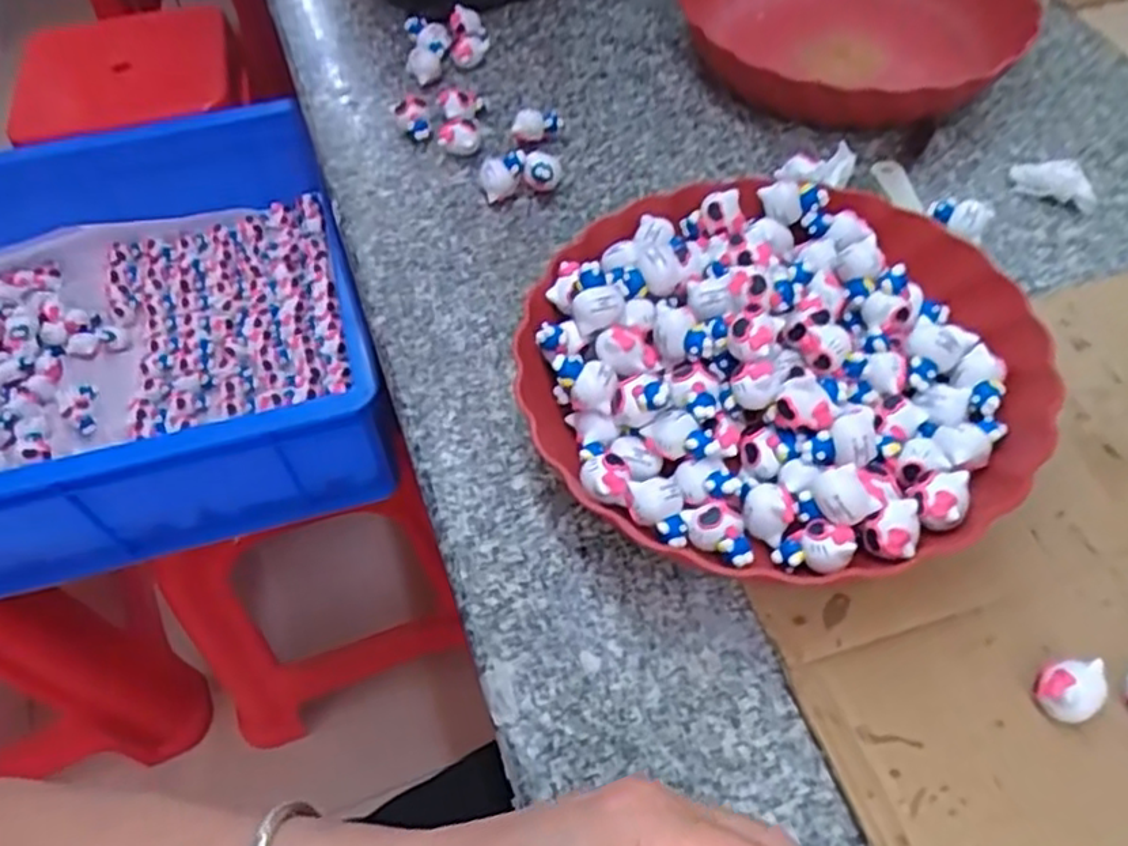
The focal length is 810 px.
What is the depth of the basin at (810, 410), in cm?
40.2
